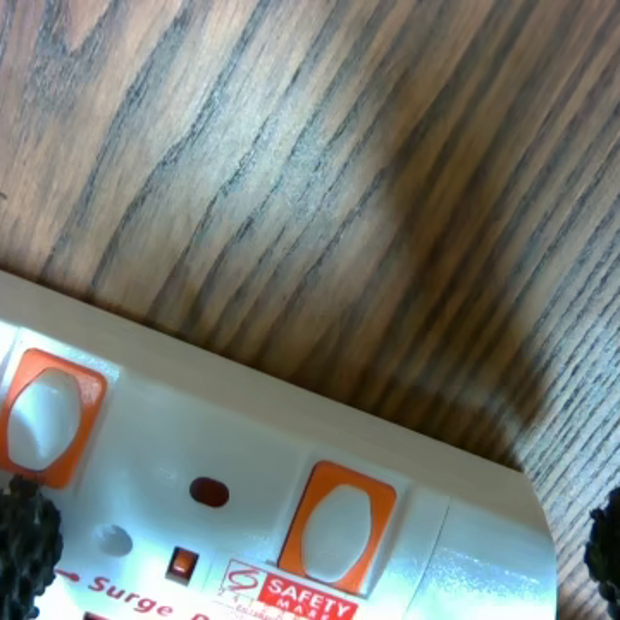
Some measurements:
[request] gripper aperture needed for the orange-red switch seen at (x=345, y=510)?
[reply] 0.016 metres
[request] Looking at this photo, what's the depth of the power strip?
A: 0.366 metres
B: 0.097 metres
C: 0.188 metres
D: 0.050 metres
[reply] B
[request] Depth estimate for the orange-red switch seen at (x=345, y=510), please.
A: 0.097 metres
B: 0.031 metres
C: 0.066 metres
D: 0.045 metres
[reply] A
